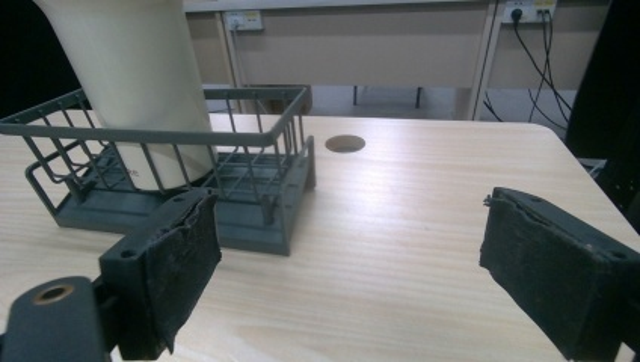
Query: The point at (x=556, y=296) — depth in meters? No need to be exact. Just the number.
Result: 0.07
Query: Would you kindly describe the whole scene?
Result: Two dark gripper fingers extend over a light wood-grain table. On the left, a tall cream-coloured cylindrical object stands in a dark grey wire rack, and there is a round hole in the tabletop near it. In the background are pale panels with power outlets and some dark cables.
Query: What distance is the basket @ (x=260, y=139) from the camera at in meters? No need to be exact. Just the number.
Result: 0.20
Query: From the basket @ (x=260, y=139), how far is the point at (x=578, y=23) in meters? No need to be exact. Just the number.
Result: 1.56
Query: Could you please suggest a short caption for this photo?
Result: A robot gripper reaches over a light wooden table toward a wire rack.
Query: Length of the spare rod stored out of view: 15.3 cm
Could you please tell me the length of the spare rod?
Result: It is 15.3 cm.
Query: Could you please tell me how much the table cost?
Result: Sorry, I can't tell its price from a photo.
